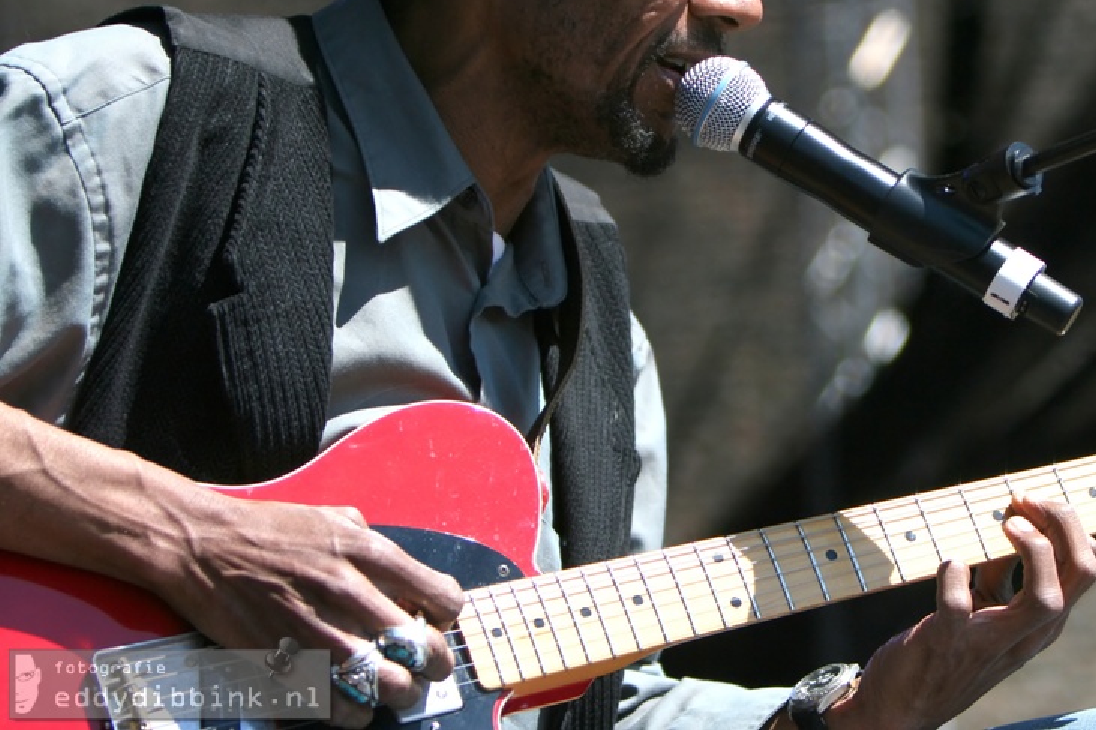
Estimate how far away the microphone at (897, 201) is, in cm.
451.7
